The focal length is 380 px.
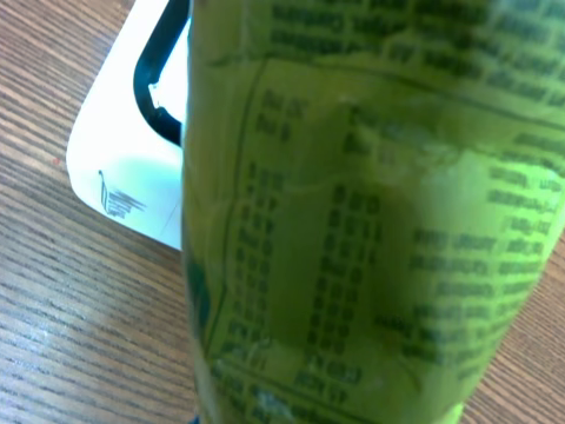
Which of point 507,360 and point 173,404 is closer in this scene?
point 173,404

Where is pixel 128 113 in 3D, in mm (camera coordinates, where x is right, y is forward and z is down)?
(-41, 104, -26)

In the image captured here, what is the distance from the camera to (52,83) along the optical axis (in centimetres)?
15.8

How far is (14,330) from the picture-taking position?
0.144 meters

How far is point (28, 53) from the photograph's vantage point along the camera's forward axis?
0.156 meters

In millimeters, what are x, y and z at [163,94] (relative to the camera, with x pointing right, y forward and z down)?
(-32, 105, -32)

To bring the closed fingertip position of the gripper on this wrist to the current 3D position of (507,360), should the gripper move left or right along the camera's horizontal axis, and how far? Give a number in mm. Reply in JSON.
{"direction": "right", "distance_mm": 127}

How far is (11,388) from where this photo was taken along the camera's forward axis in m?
0.141

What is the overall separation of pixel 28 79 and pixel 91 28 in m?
0.033

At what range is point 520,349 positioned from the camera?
0.723ft

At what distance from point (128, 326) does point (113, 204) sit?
0.055 metres

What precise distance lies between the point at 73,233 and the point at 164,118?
0.077 m

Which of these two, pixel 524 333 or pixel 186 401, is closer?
pixel 186 401

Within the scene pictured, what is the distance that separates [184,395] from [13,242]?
0.290 ft

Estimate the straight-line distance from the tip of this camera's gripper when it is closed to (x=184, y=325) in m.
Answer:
0.083

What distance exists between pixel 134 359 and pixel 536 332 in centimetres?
22.7

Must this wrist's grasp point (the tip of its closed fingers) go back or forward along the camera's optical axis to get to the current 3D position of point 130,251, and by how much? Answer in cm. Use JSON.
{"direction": "forward", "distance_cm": 6.4}

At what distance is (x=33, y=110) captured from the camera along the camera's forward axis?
6.07 inches

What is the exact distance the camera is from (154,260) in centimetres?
16.1

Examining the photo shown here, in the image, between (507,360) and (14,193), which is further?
(507,360)

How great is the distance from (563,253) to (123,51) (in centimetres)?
27.7

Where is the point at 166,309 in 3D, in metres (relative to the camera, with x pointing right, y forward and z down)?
(-0.048, 0.161, 0.040)

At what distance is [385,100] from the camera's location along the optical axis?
4.7 centimetres

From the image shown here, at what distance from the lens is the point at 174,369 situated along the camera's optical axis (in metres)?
0.159

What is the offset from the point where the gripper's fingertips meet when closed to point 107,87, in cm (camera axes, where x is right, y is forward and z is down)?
(-5.1, 0.8, -6.7)
